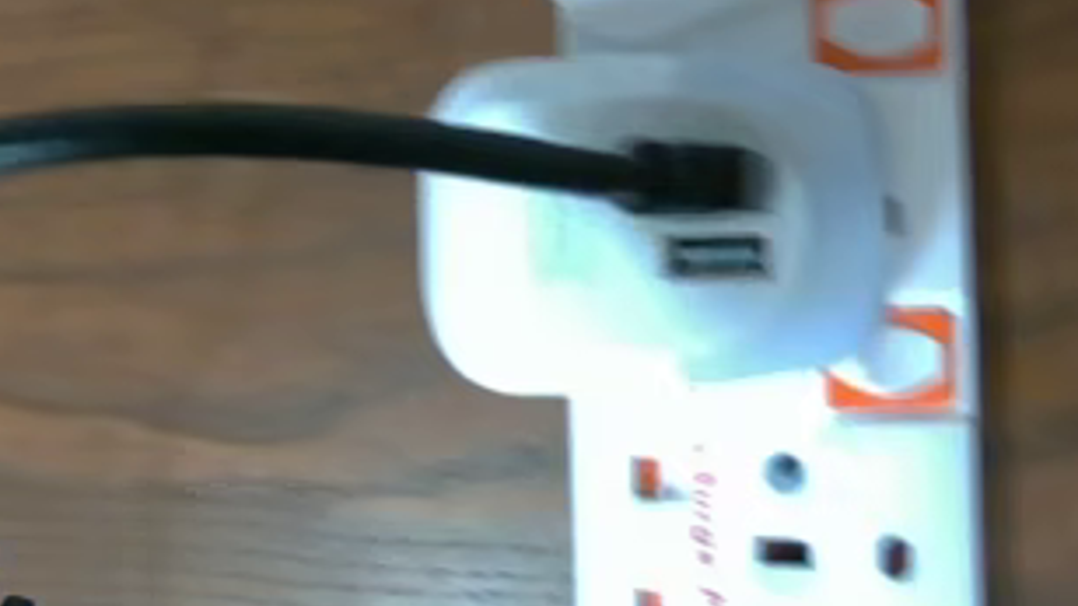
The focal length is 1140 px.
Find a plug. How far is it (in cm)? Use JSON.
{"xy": [579, 288], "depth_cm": 16.2}
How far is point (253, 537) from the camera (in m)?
0.24
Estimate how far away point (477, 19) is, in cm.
23.1
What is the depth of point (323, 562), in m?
0.24
